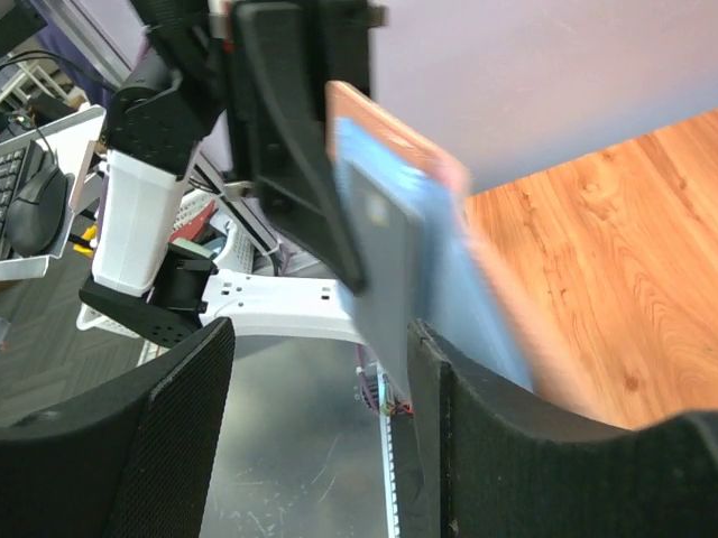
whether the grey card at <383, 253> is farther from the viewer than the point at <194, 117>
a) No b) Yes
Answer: a)
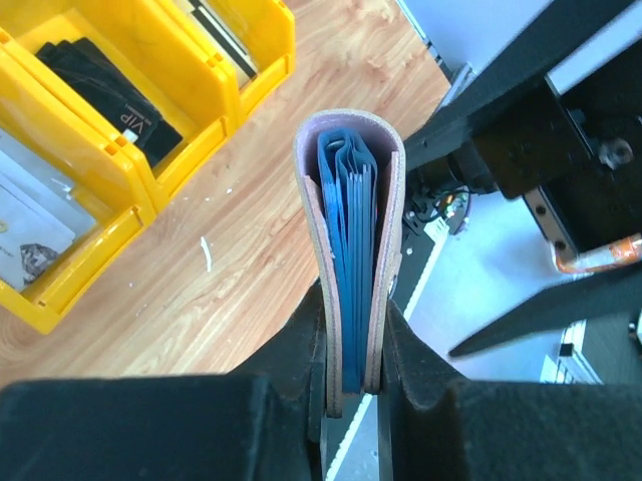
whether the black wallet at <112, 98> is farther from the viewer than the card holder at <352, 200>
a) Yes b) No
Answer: a)
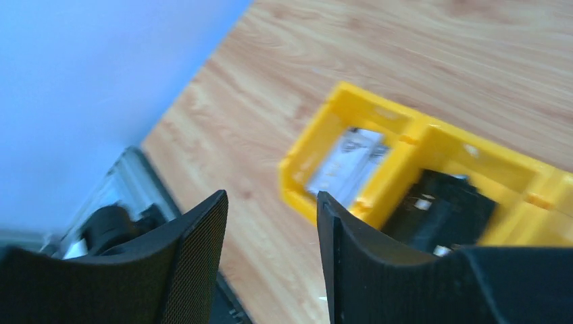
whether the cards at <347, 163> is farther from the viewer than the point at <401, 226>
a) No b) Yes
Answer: b)
